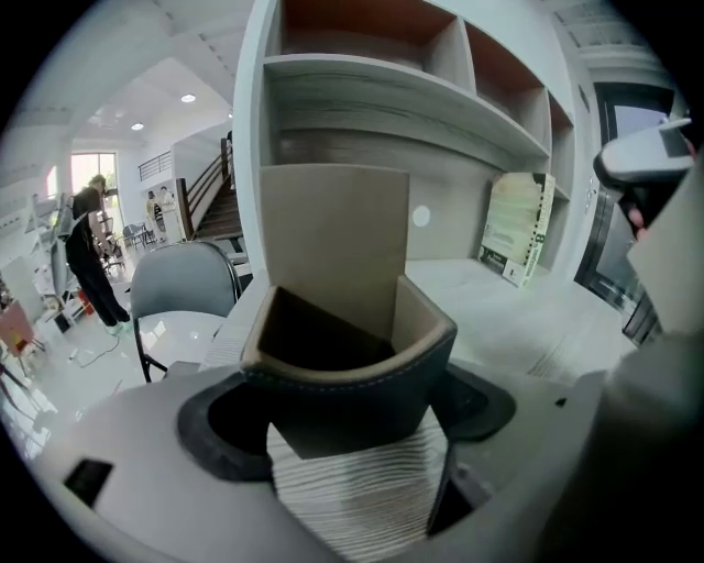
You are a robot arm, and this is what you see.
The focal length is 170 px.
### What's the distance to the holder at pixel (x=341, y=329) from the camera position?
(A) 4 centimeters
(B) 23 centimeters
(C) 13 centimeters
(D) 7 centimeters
(C)

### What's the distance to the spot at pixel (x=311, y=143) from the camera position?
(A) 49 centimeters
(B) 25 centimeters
(B)

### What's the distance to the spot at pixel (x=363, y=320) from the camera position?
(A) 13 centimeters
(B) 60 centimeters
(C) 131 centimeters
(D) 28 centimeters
(A)

